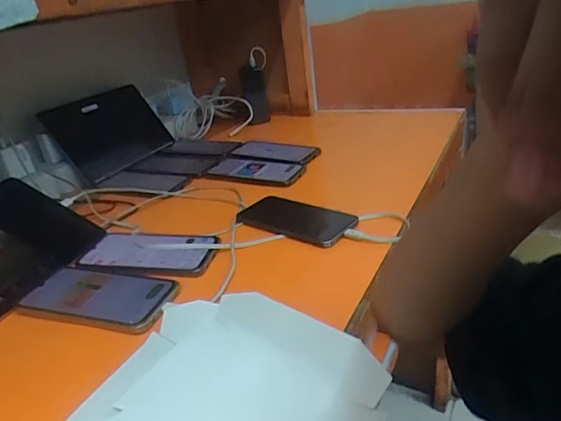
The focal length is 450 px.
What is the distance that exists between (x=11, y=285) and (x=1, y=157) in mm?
316

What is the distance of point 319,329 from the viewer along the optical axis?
0.359 metres

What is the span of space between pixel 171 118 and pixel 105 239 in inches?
19.99

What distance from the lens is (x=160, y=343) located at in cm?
41.2

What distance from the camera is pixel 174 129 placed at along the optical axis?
101.6 cm

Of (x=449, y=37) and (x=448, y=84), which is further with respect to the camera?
(x=448, y=84)

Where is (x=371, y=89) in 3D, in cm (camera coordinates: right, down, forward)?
(22.6, -29.9, 110.9)

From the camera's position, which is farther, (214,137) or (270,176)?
(214,137)

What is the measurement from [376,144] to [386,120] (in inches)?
2.24

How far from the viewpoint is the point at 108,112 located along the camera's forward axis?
0.886m

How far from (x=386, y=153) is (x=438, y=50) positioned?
0.343 metres

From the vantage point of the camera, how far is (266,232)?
584mm

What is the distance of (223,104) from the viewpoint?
104.9 cm

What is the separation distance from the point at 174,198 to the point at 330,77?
462 millimetres

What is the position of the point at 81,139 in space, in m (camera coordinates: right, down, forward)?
(-0.380, -0.137, 0.857)

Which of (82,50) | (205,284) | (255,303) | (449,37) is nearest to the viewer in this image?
(255,303)

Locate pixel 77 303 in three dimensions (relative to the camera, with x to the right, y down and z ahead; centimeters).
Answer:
(-21.6, 9.9, 47.8)

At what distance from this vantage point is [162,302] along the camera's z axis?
1.538 ft

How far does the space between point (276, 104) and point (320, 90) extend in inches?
5.44

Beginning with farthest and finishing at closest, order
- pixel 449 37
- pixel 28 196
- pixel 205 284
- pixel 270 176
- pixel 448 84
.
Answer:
1. pixel 448 84
2. pixel 449 37
3. pixel 270 176
4. pixel 28 196
5. pixel 205 284

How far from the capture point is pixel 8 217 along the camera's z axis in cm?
56.8

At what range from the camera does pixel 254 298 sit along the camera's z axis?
39.8 cm

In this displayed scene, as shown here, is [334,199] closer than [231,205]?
No
